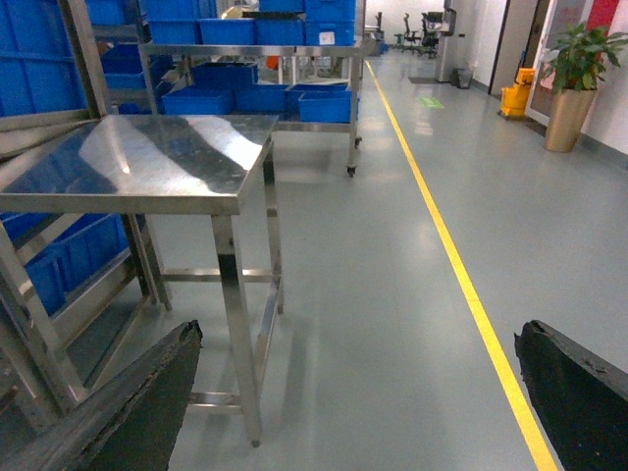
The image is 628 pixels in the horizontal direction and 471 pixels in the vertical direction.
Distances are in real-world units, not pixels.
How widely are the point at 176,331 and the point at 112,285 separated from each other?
1478 millimetres

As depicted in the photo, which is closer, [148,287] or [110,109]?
[110,109]

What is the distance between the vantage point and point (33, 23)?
40.58 inches

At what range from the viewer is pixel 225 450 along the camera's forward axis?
3.625 feet

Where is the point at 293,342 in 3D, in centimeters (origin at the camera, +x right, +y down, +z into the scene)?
(-9.8, 36.4, 147.0)

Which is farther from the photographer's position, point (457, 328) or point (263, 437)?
point (457, 328)

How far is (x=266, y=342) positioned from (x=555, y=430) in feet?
3.835

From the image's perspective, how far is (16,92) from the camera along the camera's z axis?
99.1 cm

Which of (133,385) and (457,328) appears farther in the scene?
(457,328)

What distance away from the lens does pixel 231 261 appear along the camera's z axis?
770 mm

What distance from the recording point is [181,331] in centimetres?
9.3

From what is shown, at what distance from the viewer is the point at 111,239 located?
1.483 m

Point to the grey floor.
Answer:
(392,294)

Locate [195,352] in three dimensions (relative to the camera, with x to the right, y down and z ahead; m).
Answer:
(-0.031, 0.027, 0.098)

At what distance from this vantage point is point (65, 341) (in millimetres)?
1152

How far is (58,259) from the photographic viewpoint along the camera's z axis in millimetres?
1194

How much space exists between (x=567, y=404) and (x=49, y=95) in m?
1.376

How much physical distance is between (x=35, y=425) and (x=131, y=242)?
0.649 meters
